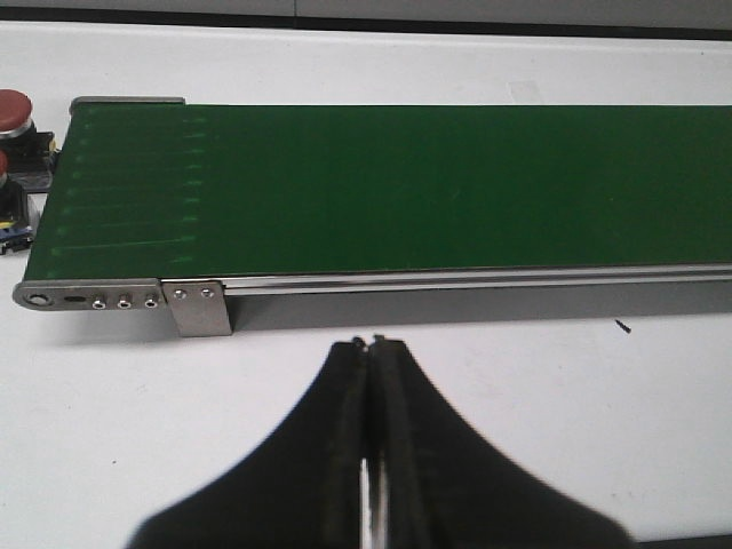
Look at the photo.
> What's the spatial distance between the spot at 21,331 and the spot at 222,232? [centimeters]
15.6 cm
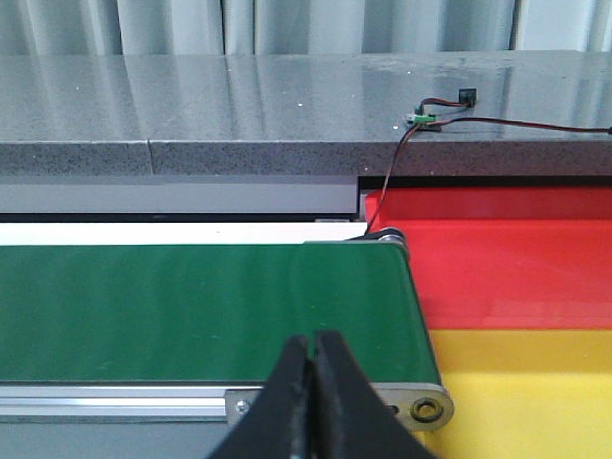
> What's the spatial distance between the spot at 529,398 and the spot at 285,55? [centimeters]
89.6 cm
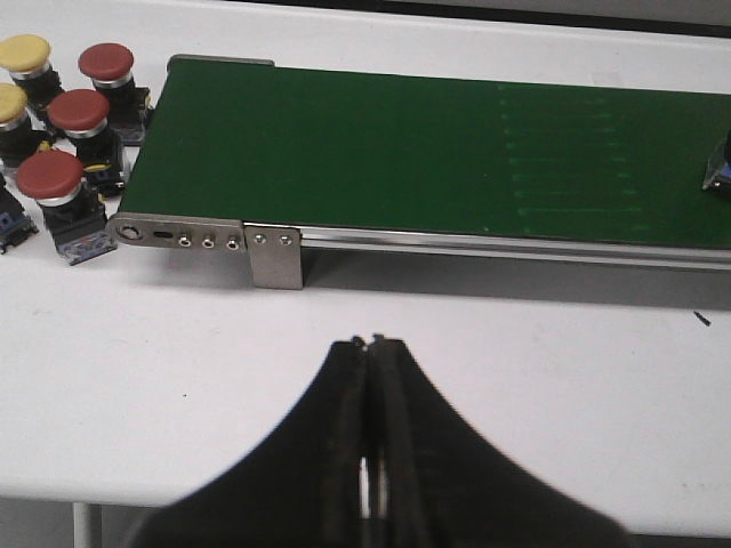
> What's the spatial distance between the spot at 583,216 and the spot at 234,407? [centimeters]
24.6 cm
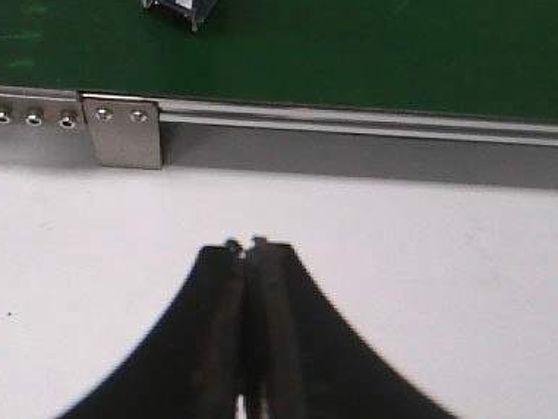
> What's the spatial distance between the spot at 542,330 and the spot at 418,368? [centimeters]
6.6 cm
